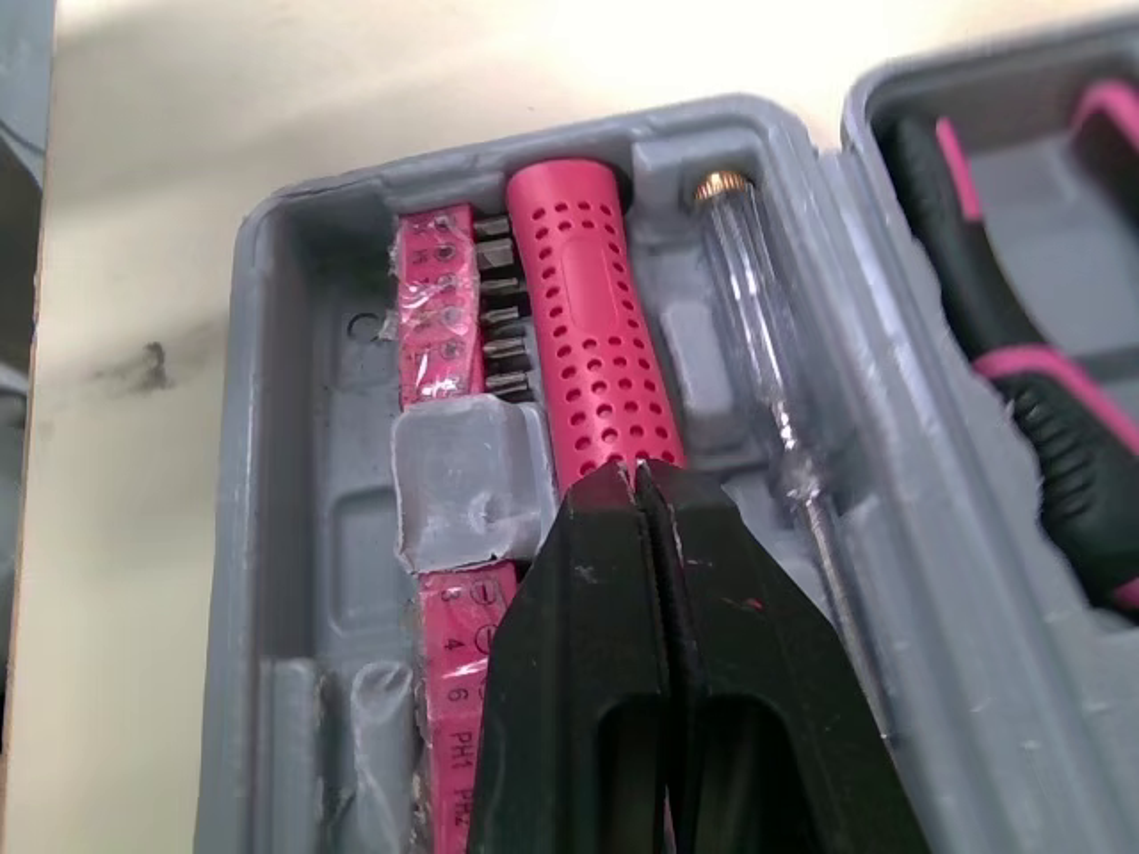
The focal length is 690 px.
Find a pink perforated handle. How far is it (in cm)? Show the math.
Location: (607, 401)
Edges: (535, 331), (639, 308)
Span in pixels = √((639 − 535)² + (331 − 308)²) = 107 px
Physical span ≈ 2.0 cm
Distance = focal length × physical span / span in pixels = 690 × 2.0 / 107 = 12.9 cm
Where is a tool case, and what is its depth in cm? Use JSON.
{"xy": [1009, 684], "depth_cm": 9.3}
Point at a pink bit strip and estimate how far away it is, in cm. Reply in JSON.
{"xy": [947, 137], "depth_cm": 13.5}
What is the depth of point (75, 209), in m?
0.19
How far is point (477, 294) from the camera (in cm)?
13.8
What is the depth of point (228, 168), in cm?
18.1
